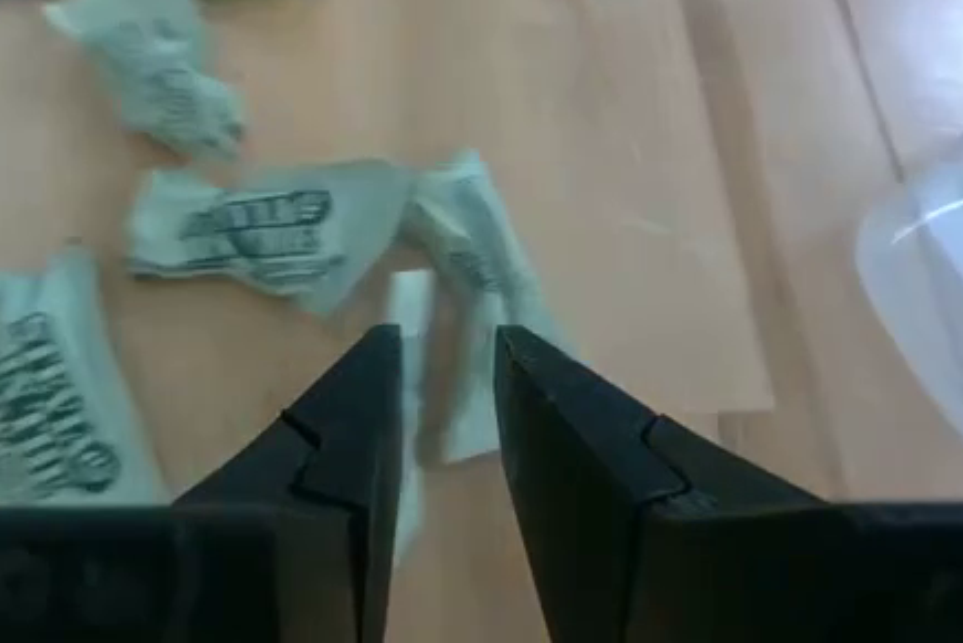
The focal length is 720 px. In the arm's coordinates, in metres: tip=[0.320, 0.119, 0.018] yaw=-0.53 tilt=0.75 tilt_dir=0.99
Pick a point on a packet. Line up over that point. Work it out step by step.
Packet: pixel (482, 246)
Spot straight below the gripper: (445, 399)
Gap right in the picture ≈ 0.007 m
Gap up in the picture ≈ 0.027 m
Picture right, in the arm's axes = (cos(yaw), sin(yaw)) = (cos(-0.53), sin(-0.53)) = (0.863, -0.506)
Picture up, in the arm's axes = (-sin(yaw), cos(yaw)) = (0.506, 0.863)
Move = gap right · picture right + gap up · picture up = 0.007 · (0.863, -0.506) + 0.027 · (0.506, 0.863) = (0.020, 0.020) m
Goal = tip + move = (0.320, 0.119) + (0.020, 0.020) = (0.340, 0.139) m
Length of the move = √(0.020² + 0.020²) = 0.028 m
Lined up already (within 0.02 m)? 0.028 ≥ 0.02, so no
